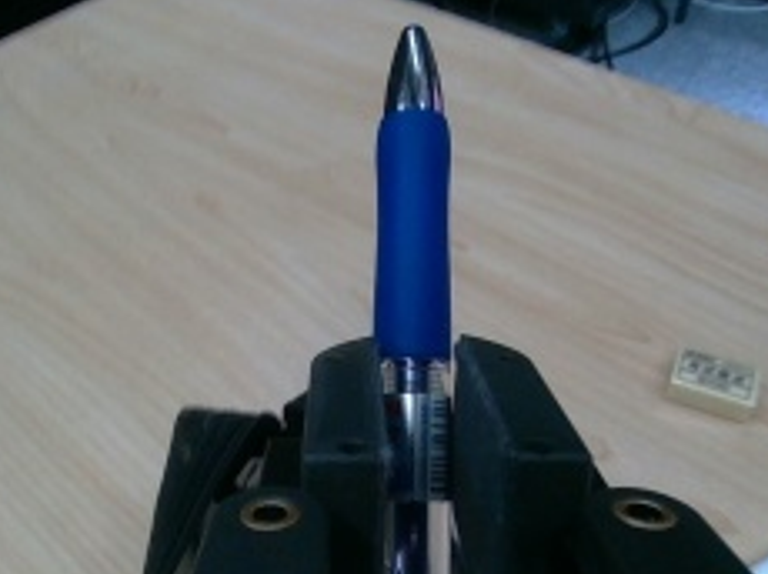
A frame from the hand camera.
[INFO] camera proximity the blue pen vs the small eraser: The blue pen
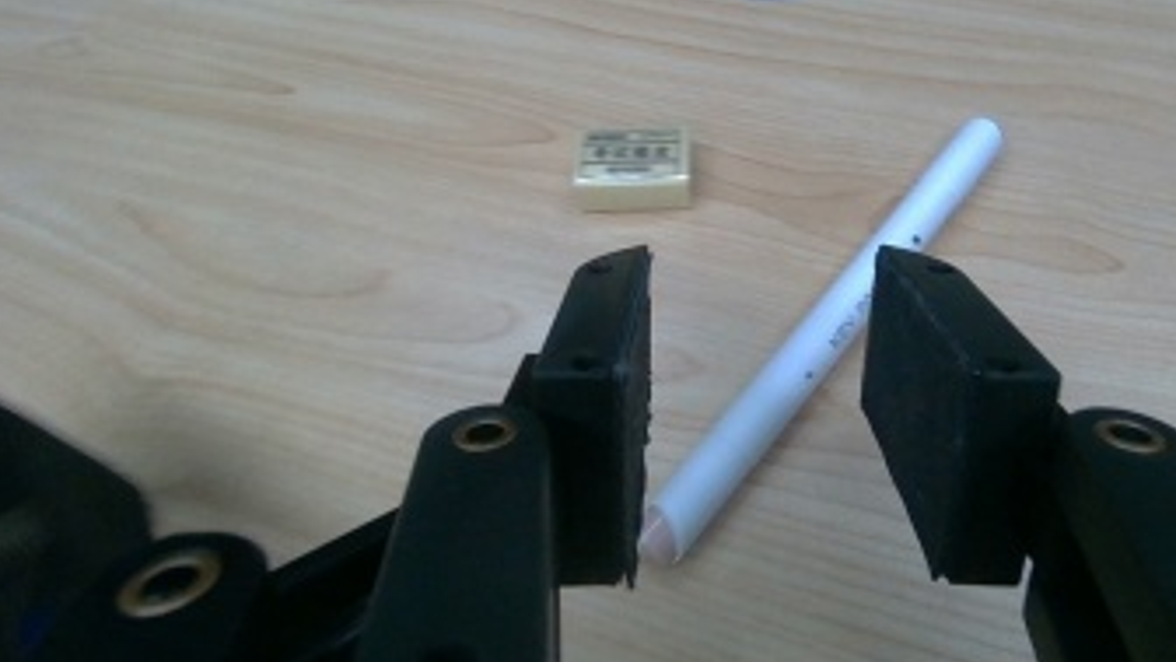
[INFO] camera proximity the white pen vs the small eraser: The white pen
